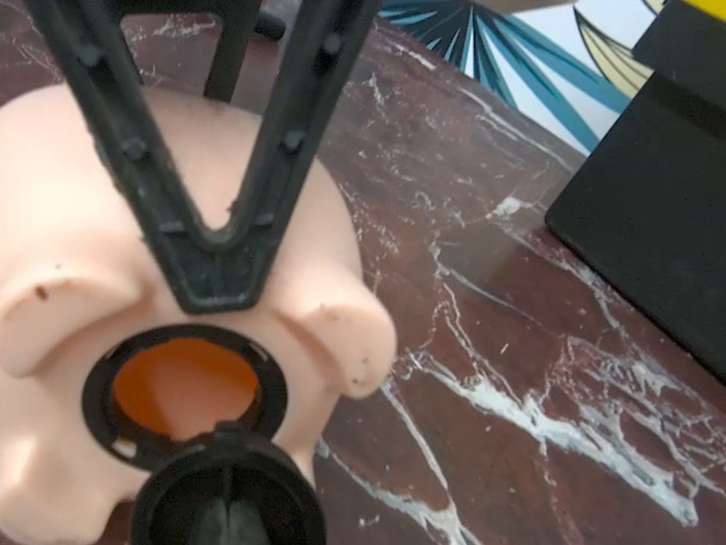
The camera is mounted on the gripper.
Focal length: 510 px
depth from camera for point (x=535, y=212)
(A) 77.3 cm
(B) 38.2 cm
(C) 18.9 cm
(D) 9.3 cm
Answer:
(B)
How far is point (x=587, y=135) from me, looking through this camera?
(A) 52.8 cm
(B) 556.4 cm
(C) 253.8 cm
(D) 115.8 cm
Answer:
(A)
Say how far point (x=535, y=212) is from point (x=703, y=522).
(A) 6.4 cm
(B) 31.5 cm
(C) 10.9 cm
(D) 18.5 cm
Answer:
(D)
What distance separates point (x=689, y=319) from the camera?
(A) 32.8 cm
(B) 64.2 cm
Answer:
(A)
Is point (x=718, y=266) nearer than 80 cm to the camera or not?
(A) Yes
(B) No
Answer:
(A)
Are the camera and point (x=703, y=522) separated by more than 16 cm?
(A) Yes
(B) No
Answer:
(A)
